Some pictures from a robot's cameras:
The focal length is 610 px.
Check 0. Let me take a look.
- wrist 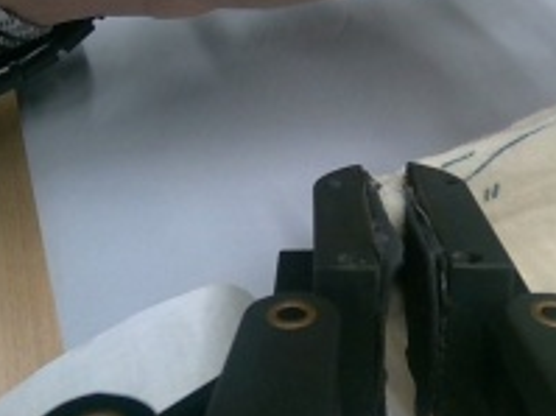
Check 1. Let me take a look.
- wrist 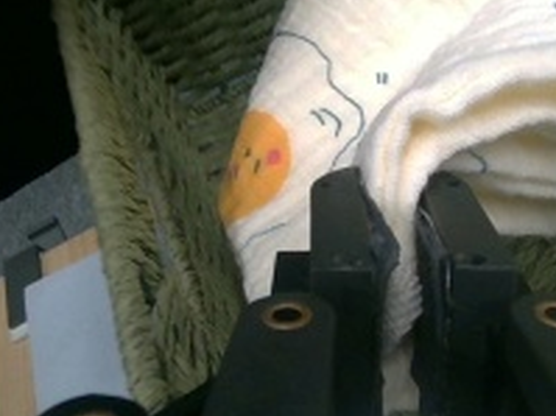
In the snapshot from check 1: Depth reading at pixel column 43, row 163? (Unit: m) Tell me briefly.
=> Around 1.244 metres.
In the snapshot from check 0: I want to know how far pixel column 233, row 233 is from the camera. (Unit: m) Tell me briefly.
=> Around 0.168 metres.
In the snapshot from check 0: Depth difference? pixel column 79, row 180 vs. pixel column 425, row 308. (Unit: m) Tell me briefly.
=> 0.107 metres behind.
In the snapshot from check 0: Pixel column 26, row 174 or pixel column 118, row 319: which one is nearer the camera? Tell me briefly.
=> That would be pixel column 118, row 319.
